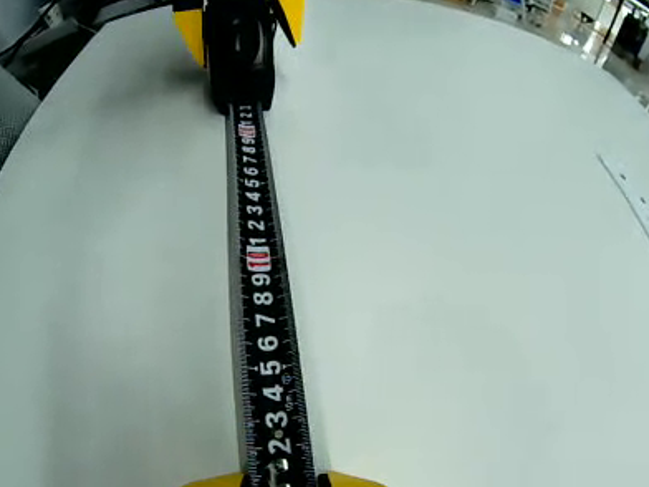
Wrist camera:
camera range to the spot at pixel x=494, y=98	293 mm
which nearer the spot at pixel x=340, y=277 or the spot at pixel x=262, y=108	the spot at pixel x=340, y=277
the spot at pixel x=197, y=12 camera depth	202 mm
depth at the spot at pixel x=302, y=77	269 mm
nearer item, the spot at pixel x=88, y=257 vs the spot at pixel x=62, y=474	the spot at pixel x=62, y=474
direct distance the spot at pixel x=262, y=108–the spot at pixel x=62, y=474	250 mm
